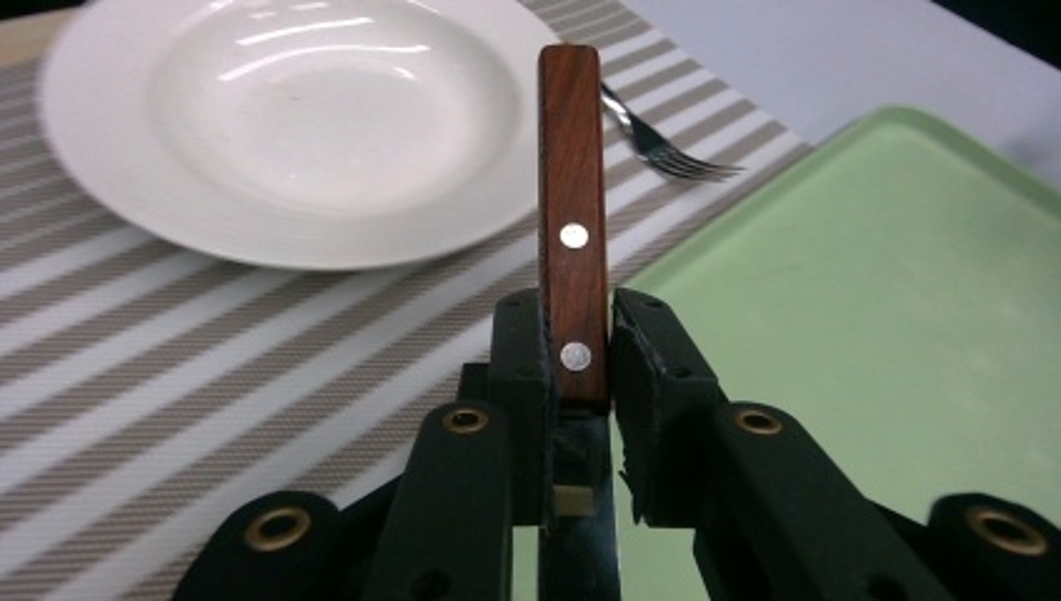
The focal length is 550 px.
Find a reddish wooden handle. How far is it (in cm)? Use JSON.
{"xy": [571, 261], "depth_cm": 10.0}
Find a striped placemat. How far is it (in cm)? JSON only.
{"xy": [216, 381], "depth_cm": 18.1}
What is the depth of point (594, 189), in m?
0.107
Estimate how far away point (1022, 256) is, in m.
0.291
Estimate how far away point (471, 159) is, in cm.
24.4
